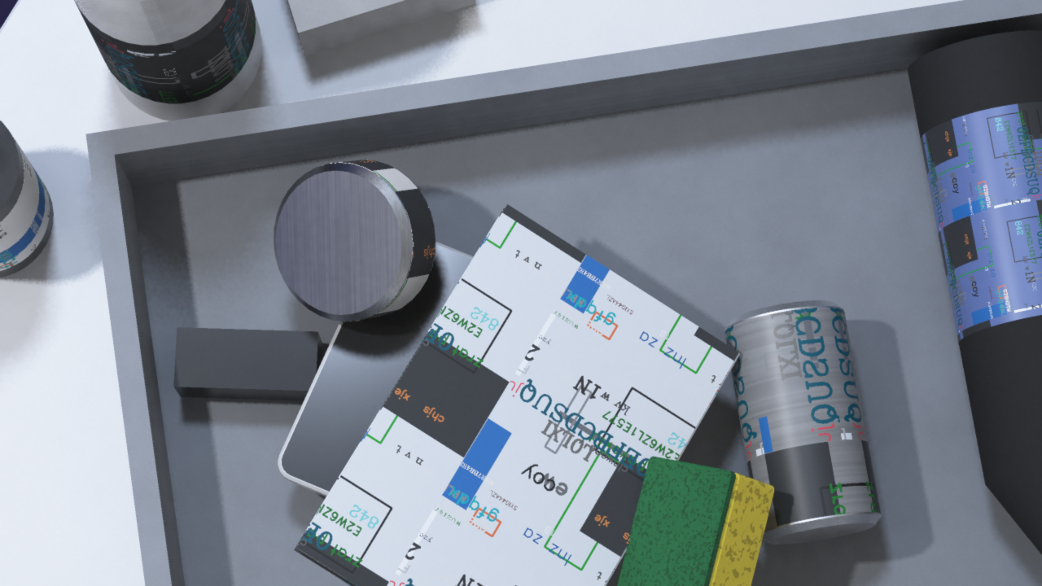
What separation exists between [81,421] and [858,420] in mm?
428

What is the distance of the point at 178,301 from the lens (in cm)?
176.6

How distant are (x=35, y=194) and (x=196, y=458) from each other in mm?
170

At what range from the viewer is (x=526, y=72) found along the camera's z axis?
1.717 metres

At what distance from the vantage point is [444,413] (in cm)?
165.9

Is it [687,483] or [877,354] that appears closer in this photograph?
[687,483]

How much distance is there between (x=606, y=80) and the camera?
1.717 meters

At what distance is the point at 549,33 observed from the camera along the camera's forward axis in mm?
1799

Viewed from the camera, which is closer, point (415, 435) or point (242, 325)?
point (415, 435)

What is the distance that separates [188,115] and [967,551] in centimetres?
49.5

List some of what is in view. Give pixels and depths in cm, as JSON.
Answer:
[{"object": "can", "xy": [354, 240], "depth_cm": 168.2}]

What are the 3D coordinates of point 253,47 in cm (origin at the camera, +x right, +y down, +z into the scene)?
(-14.8, -13.6, 176.1)

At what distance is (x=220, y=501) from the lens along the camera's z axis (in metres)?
1.743

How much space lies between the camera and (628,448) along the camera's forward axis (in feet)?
5.502

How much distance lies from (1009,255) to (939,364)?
0.099m

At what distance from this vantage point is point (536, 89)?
1.715 m

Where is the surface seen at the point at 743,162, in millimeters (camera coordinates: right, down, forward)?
(125, -73, 1780)

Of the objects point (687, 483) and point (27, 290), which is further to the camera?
point (27, 290)
